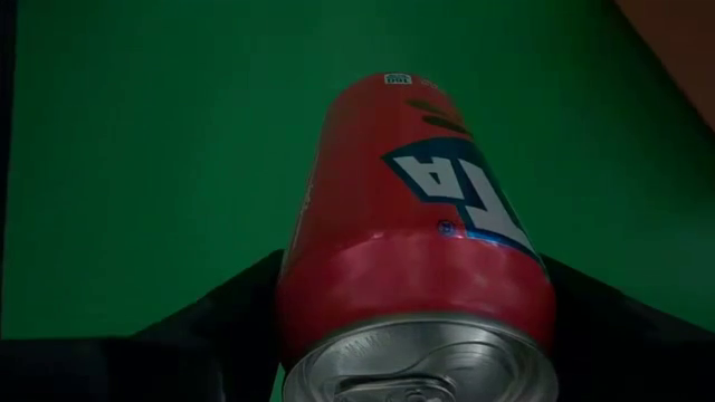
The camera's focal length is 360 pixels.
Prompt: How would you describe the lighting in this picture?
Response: Dim, with dark shadowy edges

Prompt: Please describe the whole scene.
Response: A red drink can with a blue and white logo sits between dark shapes at the lower edge of the view, with its silver top and pull tab toward the camera. Behind it is a plain green surface, and a brownish area shows in the upper right corner.

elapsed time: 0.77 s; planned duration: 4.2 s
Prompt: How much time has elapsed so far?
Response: 0.77 s

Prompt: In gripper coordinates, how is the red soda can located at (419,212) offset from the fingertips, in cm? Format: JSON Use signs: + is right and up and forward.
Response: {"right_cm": 0.1, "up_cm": 2.8, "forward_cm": -2.8}

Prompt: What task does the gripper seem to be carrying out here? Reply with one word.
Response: Grasping

